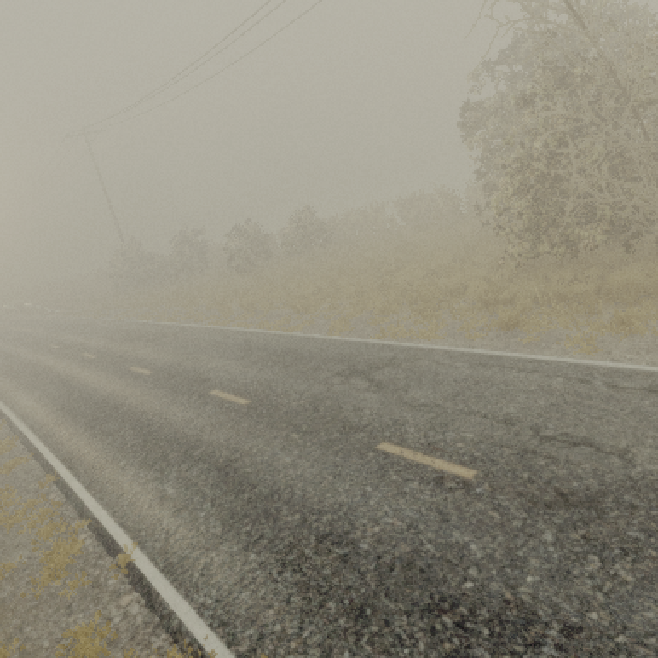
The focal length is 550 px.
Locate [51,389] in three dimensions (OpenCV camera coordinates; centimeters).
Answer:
(-955, 207, 1823)

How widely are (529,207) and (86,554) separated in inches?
492

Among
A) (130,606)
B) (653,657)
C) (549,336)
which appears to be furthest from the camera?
(549,336)

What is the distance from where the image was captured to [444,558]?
6047 millimetres

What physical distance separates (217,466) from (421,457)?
3696 mm

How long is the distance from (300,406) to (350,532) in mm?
4174

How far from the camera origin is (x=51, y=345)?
86.9 feet

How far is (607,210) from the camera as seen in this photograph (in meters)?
12.7

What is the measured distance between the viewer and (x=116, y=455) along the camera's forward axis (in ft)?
37.1

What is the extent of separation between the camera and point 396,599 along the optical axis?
18.8 feet

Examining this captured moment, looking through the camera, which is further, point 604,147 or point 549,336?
point 604,147

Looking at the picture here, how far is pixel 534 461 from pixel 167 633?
196 inches

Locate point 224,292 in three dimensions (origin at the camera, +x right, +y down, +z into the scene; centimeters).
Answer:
(-514, -179, 2615)

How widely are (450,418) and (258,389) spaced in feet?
16.7

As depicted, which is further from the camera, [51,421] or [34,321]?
[34,321]

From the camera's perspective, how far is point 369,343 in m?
13.5

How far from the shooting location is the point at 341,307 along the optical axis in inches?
716

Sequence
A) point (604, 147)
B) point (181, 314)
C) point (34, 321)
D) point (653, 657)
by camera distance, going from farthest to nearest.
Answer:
point (34, 321) → point (181, 314) → point (604, 147) → point (653, 657)

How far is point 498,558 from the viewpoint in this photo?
230 inches

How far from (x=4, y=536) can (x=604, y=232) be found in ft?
45.3

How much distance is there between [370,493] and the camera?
7.51 meters
